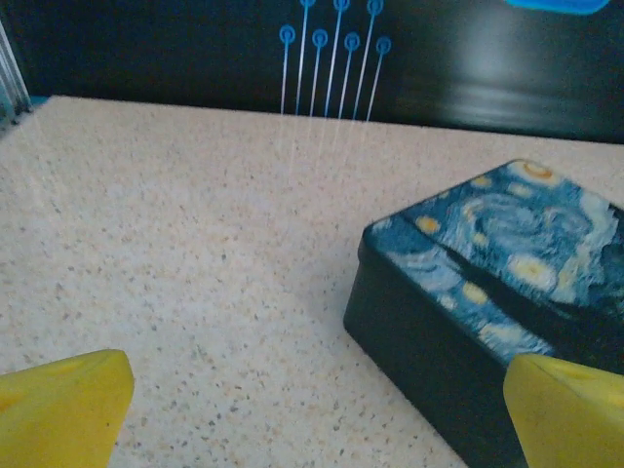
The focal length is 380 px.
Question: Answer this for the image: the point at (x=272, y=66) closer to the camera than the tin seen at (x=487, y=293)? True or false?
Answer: False

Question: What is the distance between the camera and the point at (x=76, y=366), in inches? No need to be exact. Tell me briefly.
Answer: The depth of the point at (x=76, y=366) is 3 in.

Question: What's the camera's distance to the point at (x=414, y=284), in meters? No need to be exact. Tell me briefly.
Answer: The estimated depth of the point at (x=414, y=284) from the camera is 0.17 m.

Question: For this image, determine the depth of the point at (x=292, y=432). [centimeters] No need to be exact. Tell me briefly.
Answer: The estimated depth of the point at (x=292, y=432) from the camera is 19 cm.

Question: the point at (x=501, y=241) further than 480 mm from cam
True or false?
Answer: False

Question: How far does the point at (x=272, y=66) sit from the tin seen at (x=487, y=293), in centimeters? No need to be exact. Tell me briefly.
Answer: The 3D distance between the tin seen at (x=487, y=293) and the point at (x=272, y=66) comes to 38 cm.

